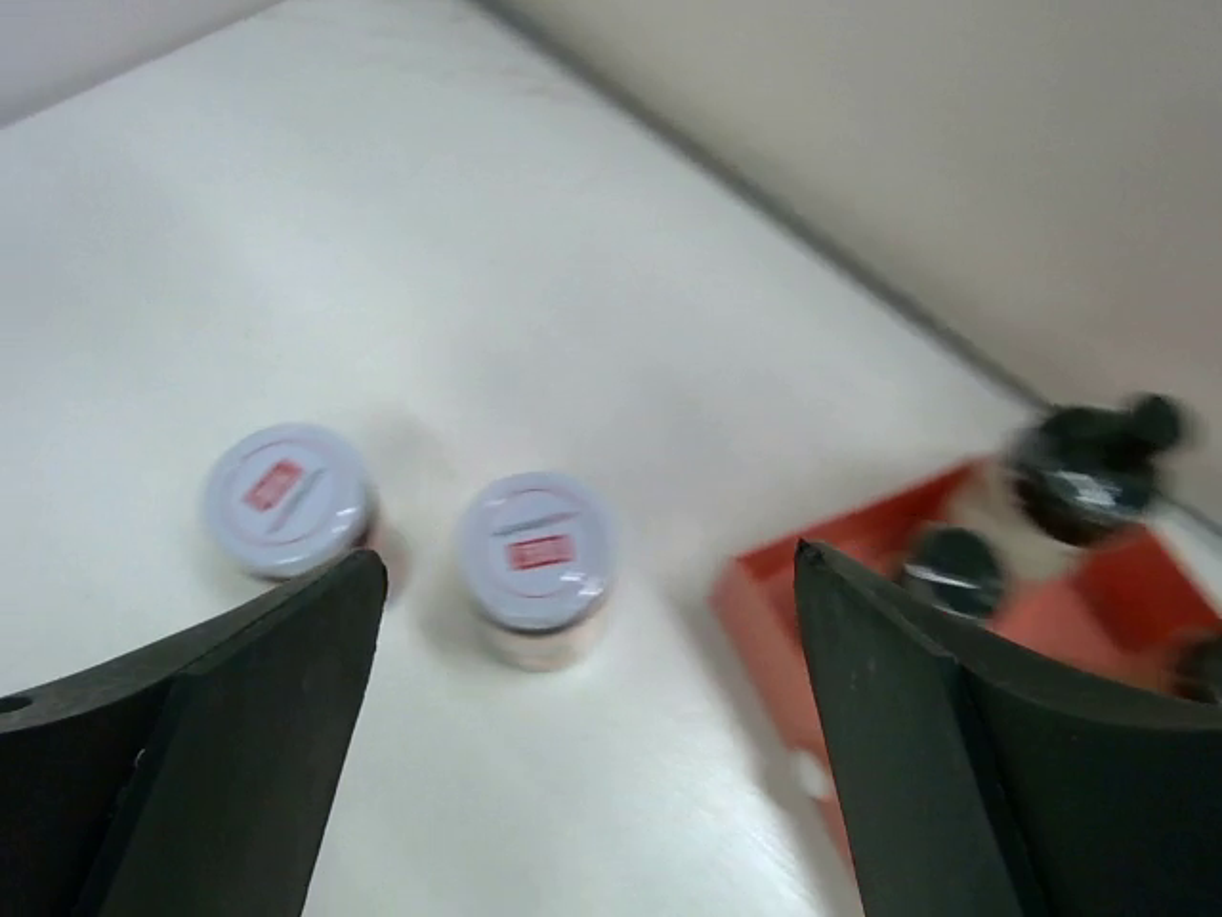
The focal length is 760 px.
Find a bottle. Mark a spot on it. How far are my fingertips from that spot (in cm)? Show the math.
Where the fingertips would meet: at (588, 562), depth ≈ 14.9 cm
Bottle: at (1075, 478), depth ≈ 29.7 cm
Ahead = object depth - fingertip depth = 29.7 - 14.9 = 14.8 cm
Right of the fingertips ≈ 18.8 cm
Down from the fingertips ≈ -1.3 cm
Distance = √(ahead² + right² + down²) = √(14.8² + 18.8² + (-1.3)²) = 24.0 cm
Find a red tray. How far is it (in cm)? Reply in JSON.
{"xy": [1110, 619], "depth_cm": 38.6}
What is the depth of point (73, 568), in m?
0.37
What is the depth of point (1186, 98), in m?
0.32
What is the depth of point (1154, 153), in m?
0.34
